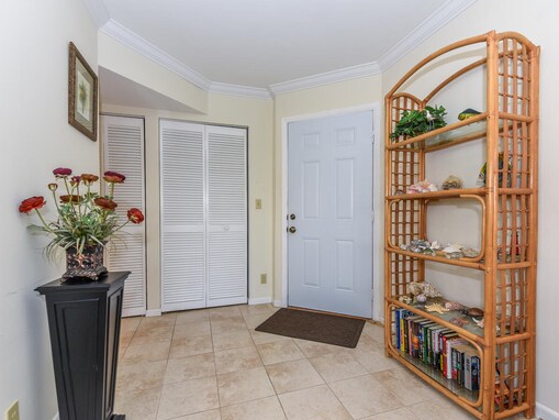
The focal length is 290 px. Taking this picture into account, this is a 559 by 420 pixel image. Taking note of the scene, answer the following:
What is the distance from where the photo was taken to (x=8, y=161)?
3.80 feet

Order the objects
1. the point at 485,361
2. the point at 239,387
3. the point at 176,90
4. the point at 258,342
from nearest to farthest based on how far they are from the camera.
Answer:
1. the point at 485,361
2. the point at 239,387
3. the point at 258,342
4. the point at 176,90

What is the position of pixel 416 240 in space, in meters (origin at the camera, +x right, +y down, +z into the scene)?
(0.96, 0.21, 1.97)

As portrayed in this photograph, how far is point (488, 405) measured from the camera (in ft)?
4.29

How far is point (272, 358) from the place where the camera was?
2.09m

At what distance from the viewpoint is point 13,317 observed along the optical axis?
1.18 metres

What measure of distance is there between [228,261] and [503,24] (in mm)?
2969

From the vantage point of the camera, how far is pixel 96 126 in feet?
6.75

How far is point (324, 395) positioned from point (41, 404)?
4.61ft

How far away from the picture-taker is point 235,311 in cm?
313

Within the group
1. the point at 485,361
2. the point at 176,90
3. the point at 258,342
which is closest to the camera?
the point at 485,361

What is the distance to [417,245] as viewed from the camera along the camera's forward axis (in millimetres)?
1880

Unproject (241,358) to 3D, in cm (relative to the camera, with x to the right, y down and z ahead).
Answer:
(-28, 109, 211)

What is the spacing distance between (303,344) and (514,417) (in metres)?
1.35

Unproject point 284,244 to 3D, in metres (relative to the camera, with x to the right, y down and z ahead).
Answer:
(0.07, 0.39, 3.21)

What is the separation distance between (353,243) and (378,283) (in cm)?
44

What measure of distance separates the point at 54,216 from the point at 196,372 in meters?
1.29

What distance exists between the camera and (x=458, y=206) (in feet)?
6.11

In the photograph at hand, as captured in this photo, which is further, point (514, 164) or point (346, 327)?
point (346, 327)

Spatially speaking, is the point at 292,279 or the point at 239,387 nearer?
the point at 239,387

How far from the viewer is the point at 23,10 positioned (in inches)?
50.2

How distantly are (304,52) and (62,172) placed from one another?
6.88 feet

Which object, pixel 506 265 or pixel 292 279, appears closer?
pixel 506 265
